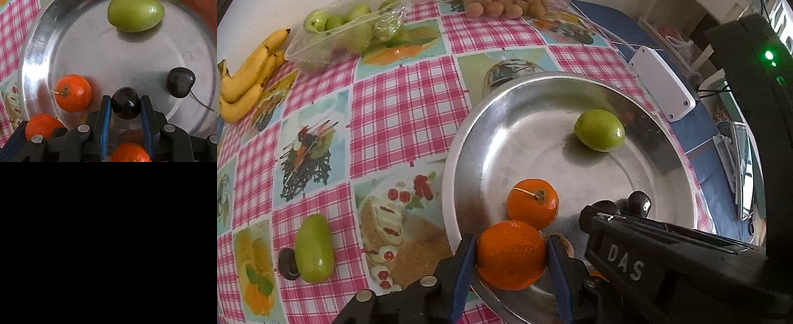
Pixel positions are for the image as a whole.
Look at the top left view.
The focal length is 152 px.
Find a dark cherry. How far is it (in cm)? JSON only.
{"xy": [125, 105], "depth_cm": 11.1}
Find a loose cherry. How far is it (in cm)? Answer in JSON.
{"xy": [180, 82], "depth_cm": 12.3}
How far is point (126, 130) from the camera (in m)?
0.144
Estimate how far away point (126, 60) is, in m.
0.155
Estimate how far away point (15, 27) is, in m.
0.190
